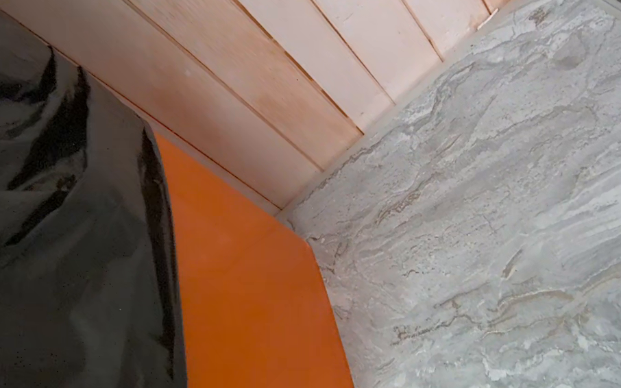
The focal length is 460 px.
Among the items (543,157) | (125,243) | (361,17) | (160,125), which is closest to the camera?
(125,243)

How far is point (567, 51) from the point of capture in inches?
14.42

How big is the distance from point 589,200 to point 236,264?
10.07 inches

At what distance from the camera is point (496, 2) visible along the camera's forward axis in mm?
473

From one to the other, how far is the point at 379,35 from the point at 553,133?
0.700 feet

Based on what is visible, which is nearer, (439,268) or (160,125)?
(439,268)

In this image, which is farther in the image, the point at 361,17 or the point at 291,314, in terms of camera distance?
the point at 361,17

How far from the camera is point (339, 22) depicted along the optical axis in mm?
466

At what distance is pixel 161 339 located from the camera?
0.761ft

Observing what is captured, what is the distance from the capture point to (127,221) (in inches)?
9.80

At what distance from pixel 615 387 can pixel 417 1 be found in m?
0.374

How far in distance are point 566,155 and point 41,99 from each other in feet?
1.132

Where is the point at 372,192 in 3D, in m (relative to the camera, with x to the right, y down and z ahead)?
(0.065, -0.001, 0.458)

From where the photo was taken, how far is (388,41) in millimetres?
484

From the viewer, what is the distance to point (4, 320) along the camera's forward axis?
7.44 inches

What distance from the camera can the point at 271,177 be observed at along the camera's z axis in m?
0.561

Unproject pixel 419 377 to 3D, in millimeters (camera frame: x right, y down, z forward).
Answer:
(82, 128, 330)

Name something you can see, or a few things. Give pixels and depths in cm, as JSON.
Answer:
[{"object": "bin", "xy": [260, 341], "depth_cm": 30.7}]
